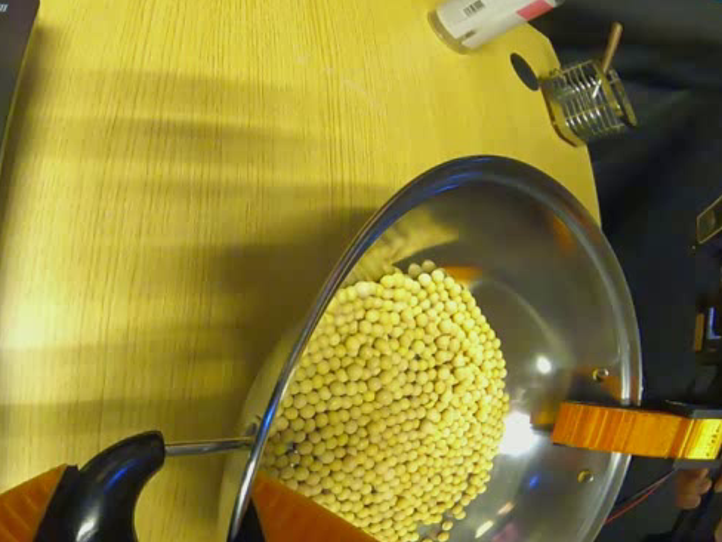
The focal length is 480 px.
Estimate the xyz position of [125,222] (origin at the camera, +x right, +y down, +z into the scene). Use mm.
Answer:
(-118, -29, 217)

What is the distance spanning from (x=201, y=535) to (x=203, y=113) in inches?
10.97

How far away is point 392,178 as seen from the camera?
0.34m

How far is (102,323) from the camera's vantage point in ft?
0.67

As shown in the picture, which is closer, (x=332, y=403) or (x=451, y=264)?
(x=332, y=403)

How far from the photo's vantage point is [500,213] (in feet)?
0.72

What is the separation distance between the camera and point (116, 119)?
22.0 centimetres

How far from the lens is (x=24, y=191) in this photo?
0.607 feet

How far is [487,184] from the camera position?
191 mm

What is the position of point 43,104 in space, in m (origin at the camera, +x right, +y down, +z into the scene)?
(-0.158, -0.106, 0.195)

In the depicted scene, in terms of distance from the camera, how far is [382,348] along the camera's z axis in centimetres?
21.8

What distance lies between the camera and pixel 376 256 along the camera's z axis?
0.674 ft

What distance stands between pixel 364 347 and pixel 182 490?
13.0 centimetres

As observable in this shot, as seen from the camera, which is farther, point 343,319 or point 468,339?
point 468,339

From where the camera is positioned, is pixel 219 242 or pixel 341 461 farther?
pixel 219 242

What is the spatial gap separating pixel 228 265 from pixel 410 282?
0.323 feet
